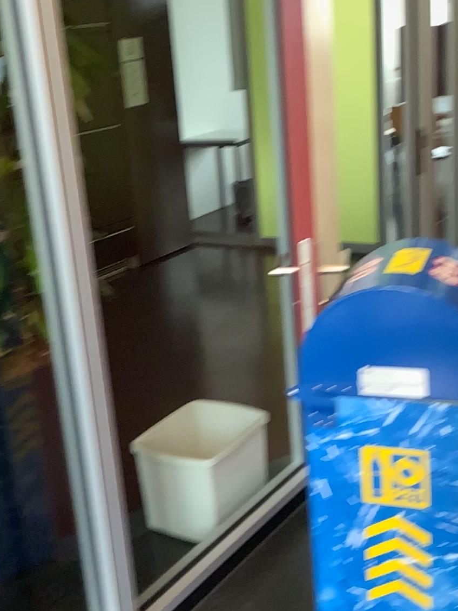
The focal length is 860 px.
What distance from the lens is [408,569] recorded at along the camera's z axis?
1.84m

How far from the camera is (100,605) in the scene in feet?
7.10

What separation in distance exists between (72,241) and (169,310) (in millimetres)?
855

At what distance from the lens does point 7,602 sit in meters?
2.46

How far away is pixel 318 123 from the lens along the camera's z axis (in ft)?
6.03

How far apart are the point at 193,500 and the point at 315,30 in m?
1.57

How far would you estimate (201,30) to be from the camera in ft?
8.46

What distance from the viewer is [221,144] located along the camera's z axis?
8.97 feet

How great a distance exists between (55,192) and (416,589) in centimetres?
115

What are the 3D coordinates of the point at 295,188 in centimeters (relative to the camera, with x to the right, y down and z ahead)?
(14, -26, 189)

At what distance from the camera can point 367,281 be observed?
180cm

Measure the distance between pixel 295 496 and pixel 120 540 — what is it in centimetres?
94

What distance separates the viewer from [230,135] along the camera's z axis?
108 inches

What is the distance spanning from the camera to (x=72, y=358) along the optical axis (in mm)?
1942

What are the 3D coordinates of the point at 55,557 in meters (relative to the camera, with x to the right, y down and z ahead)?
(-0.52, 0.76, 2.57)

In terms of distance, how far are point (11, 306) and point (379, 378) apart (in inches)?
41.7

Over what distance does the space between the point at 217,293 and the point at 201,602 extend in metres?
0.96

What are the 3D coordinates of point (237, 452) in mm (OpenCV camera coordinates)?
(29, 483, 2862)
